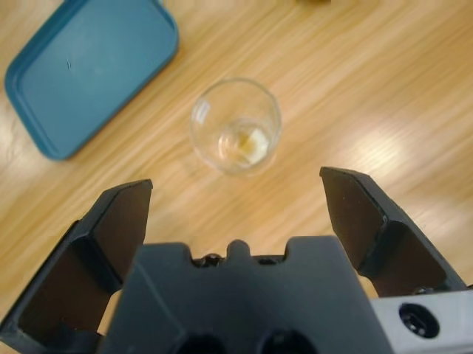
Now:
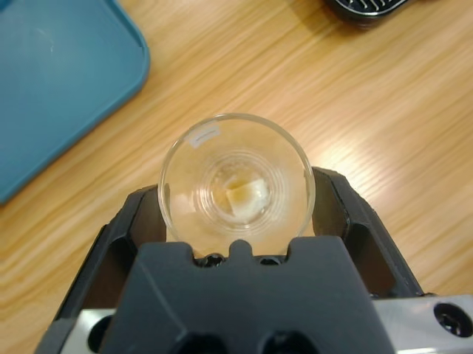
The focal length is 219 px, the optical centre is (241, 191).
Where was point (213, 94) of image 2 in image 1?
[223, 56]
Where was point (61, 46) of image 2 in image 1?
[120, 32]
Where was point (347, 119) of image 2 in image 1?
[324, 65]
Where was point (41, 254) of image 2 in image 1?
[110, 177]
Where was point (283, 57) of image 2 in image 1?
[274, 24]
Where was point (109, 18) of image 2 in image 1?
[151, 10]
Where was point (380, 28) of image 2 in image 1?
out of view
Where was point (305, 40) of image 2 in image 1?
[290, 9]
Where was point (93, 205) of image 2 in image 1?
[143, 141]
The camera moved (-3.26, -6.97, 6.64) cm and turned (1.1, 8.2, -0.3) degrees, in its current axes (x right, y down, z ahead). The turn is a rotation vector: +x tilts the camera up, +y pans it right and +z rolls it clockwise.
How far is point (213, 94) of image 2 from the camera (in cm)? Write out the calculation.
In image 1: (223, 56)
Lens distortion: small
With the camera's turn undone = (223, 56) rotated by (-1.1, -8.2, 0.3) degrees = (192, 59)
Disparity in y = 59 - 94 = -35 px
Pixels from centre = 59 - 191 = -132 px
Depth = (focal length × move down - pixels from centre × move ahead) / disparity = (219 × (-6.97) - (-132) × 6.64) / (-35) = (-1526.43 - (-876.48)) / (-35) = -649.95 / (-35) = 18.6 cm
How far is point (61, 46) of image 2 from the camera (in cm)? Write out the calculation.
In image 1: (120, 32)
Lens distortion: small
With the camera's turn undone = (120, 32) rotated by (-1.1, -8.2, 0.3) degrees = (78, 23)
Disparity in y = 23 - 46 = -23 px
Pixels from centre = 23 - 191 = -168 px
Depth = (focal length × move down - pixels from centre × move ahead) / disparity = (219 × (-6.97) - (-168) × 6.64) / (-23) = (-1526.43 - (-1115.52)) / (-23) = -410.91 / (-23) = 17.9 cm
